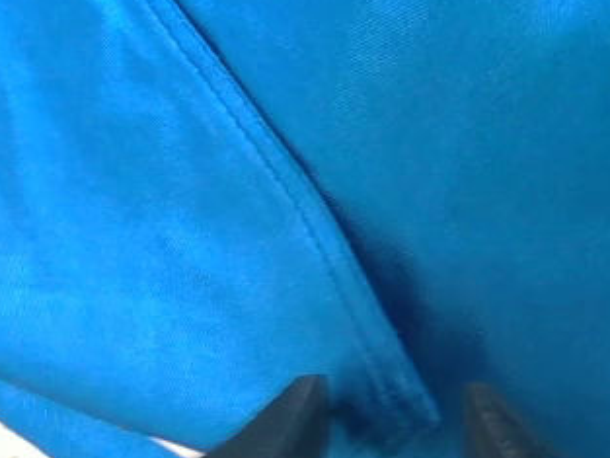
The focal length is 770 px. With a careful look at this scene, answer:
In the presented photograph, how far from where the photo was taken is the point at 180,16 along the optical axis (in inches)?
6.93

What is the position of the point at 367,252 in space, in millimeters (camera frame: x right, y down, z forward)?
(13, 5, 160)

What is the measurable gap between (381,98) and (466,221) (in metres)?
0.030

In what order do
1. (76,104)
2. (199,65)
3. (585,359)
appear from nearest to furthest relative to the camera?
(585,359)
(199,65)
(76,104)

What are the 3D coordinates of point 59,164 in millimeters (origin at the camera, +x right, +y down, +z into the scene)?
(-61, -15, 203)

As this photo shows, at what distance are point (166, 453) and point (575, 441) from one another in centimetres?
10.5

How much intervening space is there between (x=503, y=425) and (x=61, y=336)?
5.16 inches

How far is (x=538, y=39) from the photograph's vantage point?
0.136m

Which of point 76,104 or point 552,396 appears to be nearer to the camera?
point 552,396

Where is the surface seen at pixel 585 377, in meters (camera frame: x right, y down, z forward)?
(0.054, 0.028, 0.139)

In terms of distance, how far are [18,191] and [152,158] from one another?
0.047m

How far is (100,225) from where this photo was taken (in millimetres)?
198

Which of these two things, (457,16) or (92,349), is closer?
(457,16)

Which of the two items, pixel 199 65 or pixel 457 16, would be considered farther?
pixel 199 65

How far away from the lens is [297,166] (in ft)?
0.545

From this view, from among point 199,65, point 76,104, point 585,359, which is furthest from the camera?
point 76,104

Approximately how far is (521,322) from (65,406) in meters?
0.128

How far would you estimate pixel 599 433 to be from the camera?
0.139 metres

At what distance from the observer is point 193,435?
0.187 meters

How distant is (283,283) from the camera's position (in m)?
0.172

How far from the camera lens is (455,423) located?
0.511 ft

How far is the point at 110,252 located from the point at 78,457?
60 mm

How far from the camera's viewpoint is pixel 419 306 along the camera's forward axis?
0.156 metres
